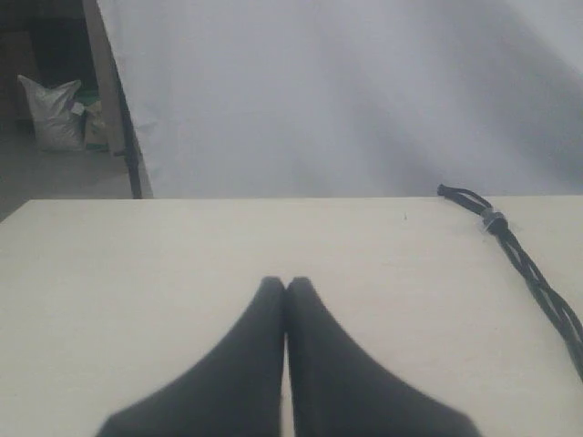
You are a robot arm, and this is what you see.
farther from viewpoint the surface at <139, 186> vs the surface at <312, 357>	the surface at <139, 186>
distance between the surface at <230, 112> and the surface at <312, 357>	92.9 centimetres
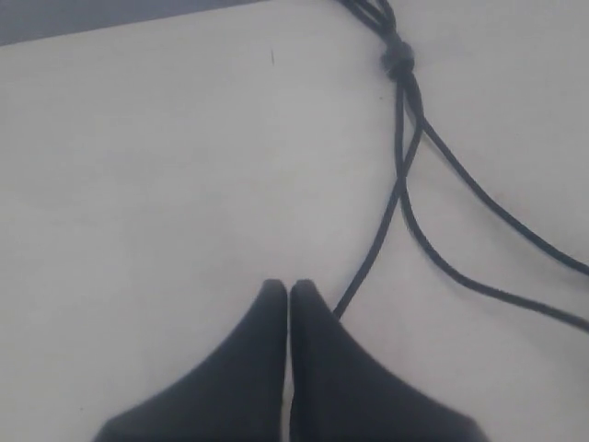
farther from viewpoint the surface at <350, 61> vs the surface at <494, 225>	the surface at <350, 61>
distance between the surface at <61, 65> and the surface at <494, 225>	43.1 centimetres
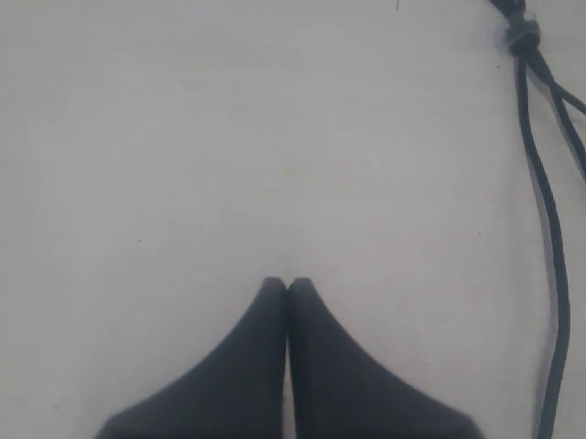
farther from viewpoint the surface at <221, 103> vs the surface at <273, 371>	the surface at <221, 103>
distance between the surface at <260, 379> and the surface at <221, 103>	31.7 centimetres
